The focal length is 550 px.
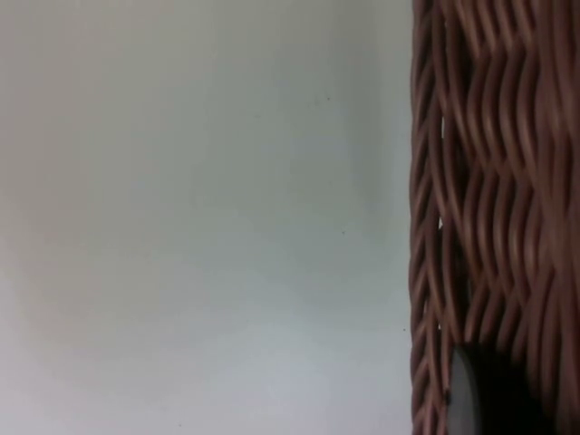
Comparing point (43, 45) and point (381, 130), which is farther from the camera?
point (381, 130)

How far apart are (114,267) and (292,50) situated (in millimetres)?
158

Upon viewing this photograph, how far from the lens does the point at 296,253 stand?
338mm

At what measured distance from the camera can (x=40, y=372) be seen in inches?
11.50

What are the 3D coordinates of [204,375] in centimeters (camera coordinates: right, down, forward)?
(-5.2, 8.6, 32.5)

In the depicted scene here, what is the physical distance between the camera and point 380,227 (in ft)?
1.169

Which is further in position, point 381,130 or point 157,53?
point 381,130

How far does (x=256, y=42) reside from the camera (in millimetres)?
315

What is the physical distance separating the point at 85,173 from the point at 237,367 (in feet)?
0.461

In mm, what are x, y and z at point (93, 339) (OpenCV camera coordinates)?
(-107, 60, 300)

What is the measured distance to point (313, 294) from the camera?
0.344 meters

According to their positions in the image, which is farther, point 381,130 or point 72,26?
point 381,130

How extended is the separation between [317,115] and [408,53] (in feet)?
0.238

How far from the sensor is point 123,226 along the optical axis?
0.299m

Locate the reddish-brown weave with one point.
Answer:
[494, 181]

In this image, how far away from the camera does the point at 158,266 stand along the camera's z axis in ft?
1.011

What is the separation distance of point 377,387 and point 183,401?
12.8cm

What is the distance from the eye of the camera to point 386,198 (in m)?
0.356
